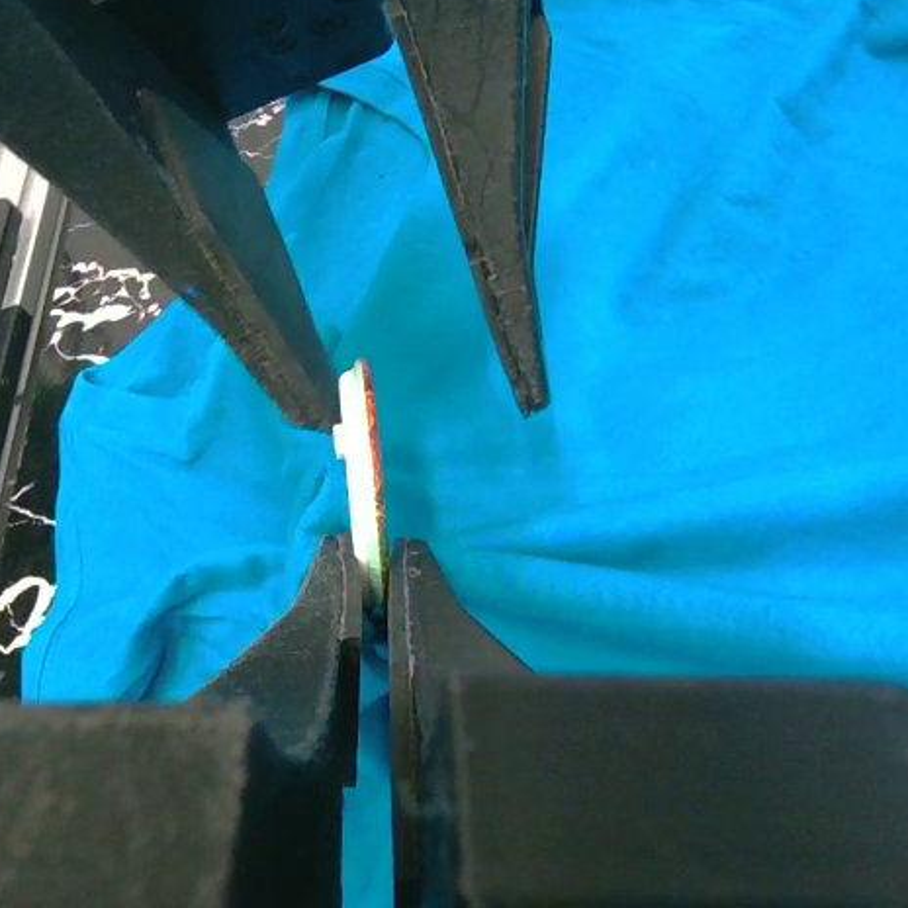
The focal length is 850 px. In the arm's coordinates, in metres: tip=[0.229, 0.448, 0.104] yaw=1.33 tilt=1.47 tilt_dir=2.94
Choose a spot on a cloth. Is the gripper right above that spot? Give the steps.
Cloth: pixel (860, 472)
Going straight down, the gripper lands at: (474, 685)
Error right in the image ~ 0.100 m
Error up in the image ~ 0.039 m
Image right, in the arm's axes = (cos(yaw), sin(yaw)) = (cos(1.33), sin(1.33)) = (0.238, 0.971)
Image up, in the arm's axes = (-sin(yaw), cos(yaw)) = (-0.971, 0.238)
Move = error right * image right + error up * image up = 0.100 * (0.238, 0.971) + 0.039 * (-0.971, 0.238) = (-0.014, 0.106) m
Target = tip + move = (0.229, 0.448) + (-0.014, 0.106) = (0.215, 0.554) m
Length of the move = sqrt((-0.014)**2 + 0.106**2) = 0.107 m
Lined up (within 0.02 m)? 0.107 >= 0.02, so no
